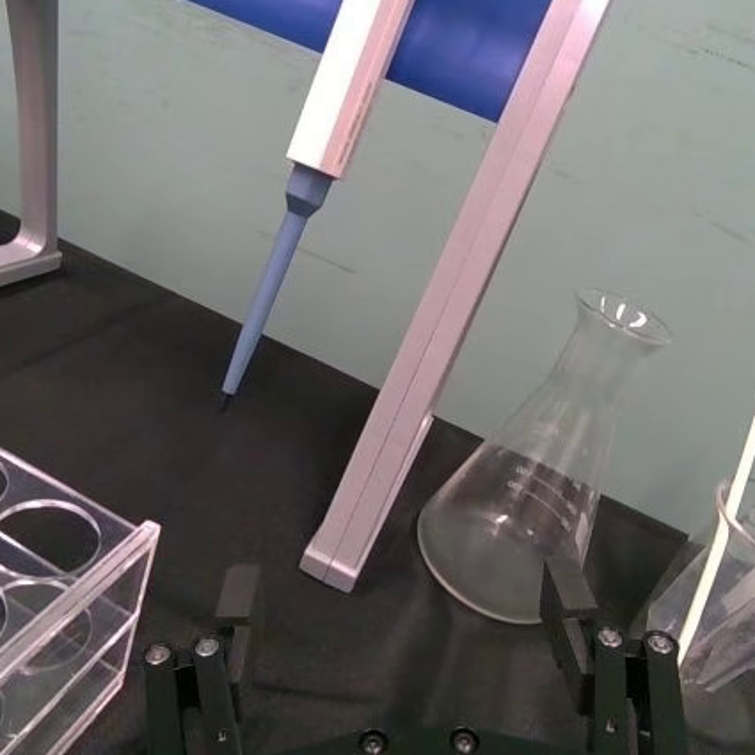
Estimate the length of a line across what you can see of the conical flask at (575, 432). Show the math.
True span ≈ 15.3 cm
Opposite edges: (458, 596), (657, 318)
Span in the image = √((657 − 458)² + (596 − 318)²) = 342 px
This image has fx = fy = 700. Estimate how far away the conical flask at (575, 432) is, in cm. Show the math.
Distance = focal length × true span ÷ span in the image = 700 × 15.3 ÷ 342 = 31.3 cm
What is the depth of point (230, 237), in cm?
77.4
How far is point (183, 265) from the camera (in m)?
0.809
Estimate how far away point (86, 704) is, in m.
0.219
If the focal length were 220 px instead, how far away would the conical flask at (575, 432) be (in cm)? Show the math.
Distance = focal length × true span ÷ span in the image = 220 × 15.3 ÷ 342 = 9.8 cm
